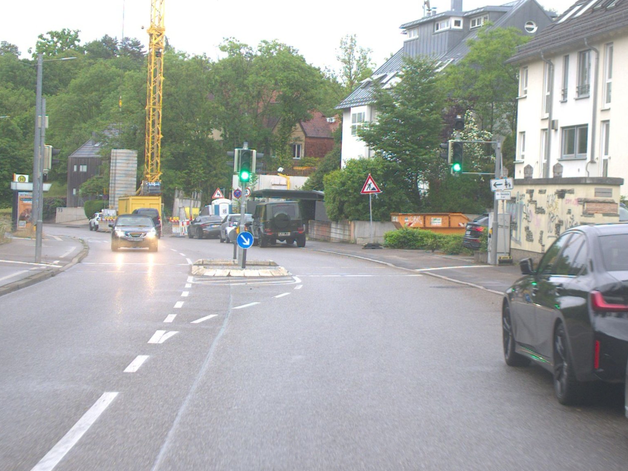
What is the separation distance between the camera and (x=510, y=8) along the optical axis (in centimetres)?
7867

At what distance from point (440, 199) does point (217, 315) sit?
46.9 meters

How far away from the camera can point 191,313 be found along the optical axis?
2084 centimetres

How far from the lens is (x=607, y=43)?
52218 mm

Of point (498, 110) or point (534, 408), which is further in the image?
point (498, 110)

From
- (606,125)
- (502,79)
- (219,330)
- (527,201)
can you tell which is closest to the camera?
(219,330)

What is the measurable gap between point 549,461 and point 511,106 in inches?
2536

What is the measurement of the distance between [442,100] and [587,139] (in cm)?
1239

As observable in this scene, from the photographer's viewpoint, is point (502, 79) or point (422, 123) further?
point (502, 79)

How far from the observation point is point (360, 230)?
214 ft

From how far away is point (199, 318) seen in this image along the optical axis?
19935 millimetres

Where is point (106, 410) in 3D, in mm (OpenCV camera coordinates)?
(-1574, 1319, 10662)

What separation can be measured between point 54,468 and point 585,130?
4777 cm

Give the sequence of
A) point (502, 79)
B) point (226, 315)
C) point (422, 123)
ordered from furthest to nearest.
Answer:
point (502, 79) → point (422, 123) → point (226, 315)

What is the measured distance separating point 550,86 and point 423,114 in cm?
707

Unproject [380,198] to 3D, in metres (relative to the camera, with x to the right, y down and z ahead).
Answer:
(3.03, -1.67, 63.83)

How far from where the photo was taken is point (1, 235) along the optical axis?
154 ft

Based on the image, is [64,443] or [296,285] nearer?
[64,443]

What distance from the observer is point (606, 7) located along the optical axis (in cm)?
5585

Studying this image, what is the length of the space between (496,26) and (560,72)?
17.1m

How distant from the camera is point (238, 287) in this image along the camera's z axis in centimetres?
2807

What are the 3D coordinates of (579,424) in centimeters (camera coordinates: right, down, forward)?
(193, 137, 1028)

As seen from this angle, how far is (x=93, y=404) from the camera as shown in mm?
11021
